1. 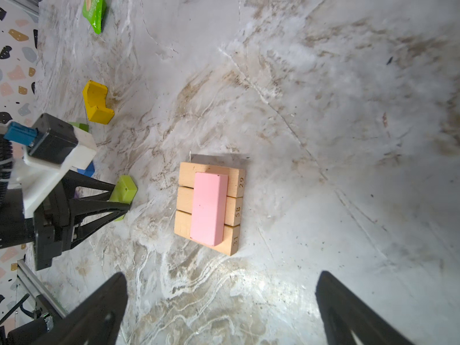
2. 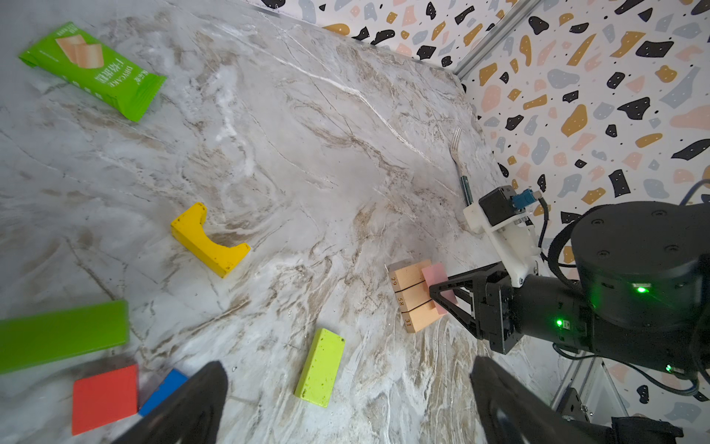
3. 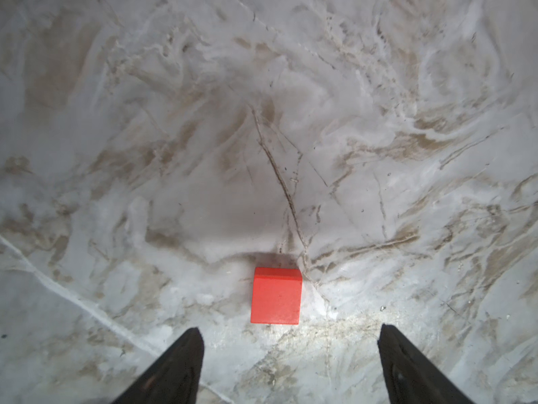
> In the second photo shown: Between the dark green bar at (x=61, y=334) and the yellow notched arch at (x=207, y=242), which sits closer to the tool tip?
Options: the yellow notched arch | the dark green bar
the yellow notched arch
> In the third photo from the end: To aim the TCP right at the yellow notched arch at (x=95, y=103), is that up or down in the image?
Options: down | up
up
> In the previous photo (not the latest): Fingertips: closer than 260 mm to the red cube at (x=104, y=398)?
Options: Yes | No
Yes
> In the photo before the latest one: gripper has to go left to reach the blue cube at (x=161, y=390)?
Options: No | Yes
Yes
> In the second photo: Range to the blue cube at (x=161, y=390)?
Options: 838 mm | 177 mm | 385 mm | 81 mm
177 mm
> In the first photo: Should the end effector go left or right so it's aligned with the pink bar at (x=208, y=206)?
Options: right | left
left
